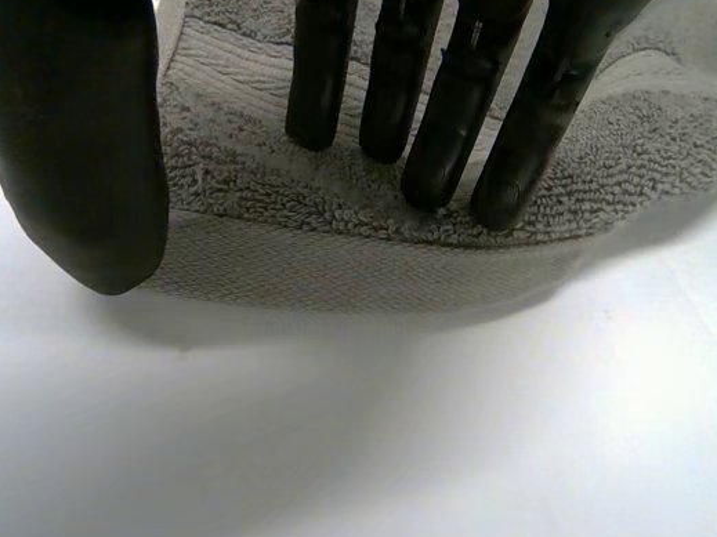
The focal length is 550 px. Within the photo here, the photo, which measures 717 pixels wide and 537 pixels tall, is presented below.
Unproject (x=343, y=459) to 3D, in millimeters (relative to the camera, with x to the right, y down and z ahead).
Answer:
(-3, 41, 117)

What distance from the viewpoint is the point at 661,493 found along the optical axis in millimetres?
146

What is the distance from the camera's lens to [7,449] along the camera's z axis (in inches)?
3.76

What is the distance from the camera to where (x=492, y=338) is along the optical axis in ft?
0.496

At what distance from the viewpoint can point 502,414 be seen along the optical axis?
14.0 cm

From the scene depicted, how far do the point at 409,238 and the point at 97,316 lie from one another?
0.266 feet

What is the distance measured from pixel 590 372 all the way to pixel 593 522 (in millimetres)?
42

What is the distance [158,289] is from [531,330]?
103 mm

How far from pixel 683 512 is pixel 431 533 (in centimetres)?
7.4

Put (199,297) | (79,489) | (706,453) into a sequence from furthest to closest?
(706,453) > (199,297) > (79,489)

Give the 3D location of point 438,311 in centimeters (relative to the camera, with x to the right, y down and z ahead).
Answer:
(2.2, 1.2, 15.1)

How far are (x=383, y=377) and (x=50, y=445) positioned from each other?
0.072 m

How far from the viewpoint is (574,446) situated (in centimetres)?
14.3

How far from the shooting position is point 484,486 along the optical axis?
12.7 cm

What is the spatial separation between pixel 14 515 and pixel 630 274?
0.617 feet

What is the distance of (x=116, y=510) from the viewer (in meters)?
0.097

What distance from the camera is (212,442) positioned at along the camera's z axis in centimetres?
10.9

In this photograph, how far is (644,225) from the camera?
215 mm

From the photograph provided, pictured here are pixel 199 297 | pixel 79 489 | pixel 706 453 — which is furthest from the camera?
pixel 706 453

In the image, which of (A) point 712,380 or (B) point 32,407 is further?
(A) point 712,380

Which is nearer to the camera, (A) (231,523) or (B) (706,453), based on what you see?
(A) (231,523)

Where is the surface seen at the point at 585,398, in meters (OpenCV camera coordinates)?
(0.062, 0.035, 0.153)

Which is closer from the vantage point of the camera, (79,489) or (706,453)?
(79,489)
